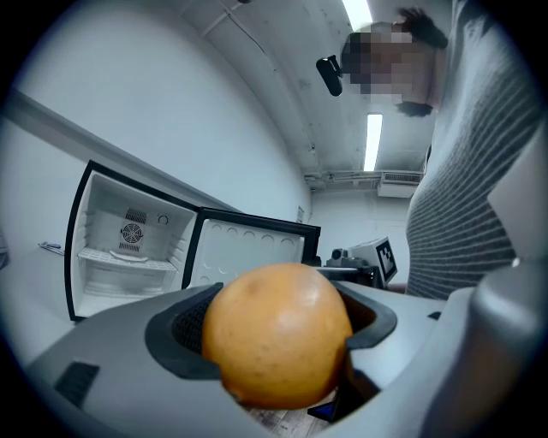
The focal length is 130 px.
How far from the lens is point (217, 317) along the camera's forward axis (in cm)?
6.4

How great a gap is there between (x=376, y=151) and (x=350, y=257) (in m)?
2.246

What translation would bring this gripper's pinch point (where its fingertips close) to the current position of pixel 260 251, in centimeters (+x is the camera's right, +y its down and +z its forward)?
(-5.0, 4.3, 26.5)

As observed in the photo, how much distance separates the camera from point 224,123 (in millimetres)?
1110

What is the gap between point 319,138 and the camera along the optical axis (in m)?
2.103

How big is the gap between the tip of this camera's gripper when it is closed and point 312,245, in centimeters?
25.8

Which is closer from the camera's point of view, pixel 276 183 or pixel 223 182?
pixel 223 182

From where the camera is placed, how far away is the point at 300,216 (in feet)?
9.450

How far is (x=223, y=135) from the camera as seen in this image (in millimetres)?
1122

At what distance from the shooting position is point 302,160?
255.9cm

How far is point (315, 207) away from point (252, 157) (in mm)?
2427

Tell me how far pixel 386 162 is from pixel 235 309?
330.8 centimetres

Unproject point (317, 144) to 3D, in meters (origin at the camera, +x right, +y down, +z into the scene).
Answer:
(0.824, -1.480, 2.246)

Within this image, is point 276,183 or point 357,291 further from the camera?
point 276,183

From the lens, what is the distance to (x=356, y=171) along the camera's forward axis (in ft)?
8.102

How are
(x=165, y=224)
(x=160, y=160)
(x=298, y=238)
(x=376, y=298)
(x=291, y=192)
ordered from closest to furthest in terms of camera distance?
1. (x=376, y=298)
2. (x=298, y=238)
3. (x=165, y=224)
4. (x=160, y=160)
5. (x=291, y=192)

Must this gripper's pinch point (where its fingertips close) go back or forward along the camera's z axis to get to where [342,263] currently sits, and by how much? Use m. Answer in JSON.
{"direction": "forward", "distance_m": 0.074}

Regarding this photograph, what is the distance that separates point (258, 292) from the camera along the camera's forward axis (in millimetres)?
75

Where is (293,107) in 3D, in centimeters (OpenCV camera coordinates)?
(25.0, -154.3, 143.0)

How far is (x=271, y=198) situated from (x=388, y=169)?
2.433 m

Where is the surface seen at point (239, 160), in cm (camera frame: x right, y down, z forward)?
(-39.7, -66.4, 134.0)

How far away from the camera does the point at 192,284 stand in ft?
1.192

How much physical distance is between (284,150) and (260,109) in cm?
83.6

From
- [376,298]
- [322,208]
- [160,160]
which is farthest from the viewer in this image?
[322,208]

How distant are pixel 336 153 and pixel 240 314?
9.676ft

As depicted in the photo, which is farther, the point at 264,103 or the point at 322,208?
the point at 322,208

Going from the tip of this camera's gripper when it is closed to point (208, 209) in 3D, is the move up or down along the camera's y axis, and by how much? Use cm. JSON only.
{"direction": "up", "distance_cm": 9.1}
